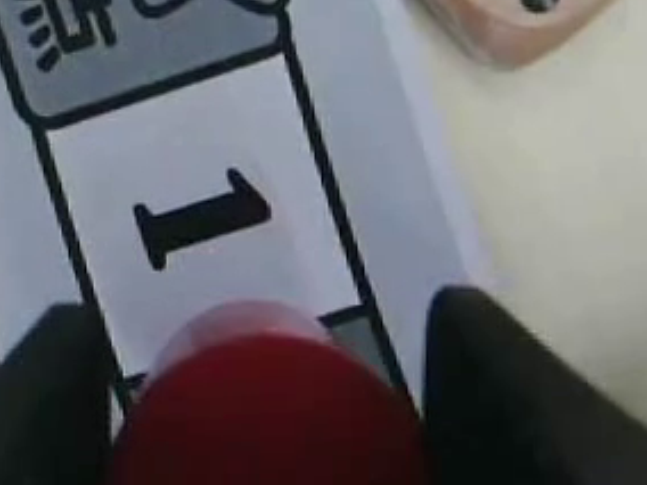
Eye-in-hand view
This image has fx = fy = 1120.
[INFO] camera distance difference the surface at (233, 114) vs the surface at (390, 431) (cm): 7.3
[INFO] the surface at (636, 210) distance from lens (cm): 19.5
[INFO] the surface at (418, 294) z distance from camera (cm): 19.7
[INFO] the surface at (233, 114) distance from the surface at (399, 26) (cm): 3.2
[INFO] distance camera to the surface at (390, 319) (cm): 19.7
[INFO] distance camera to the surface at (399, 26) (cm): 18.9
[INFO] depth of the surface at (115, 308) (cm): 19.7
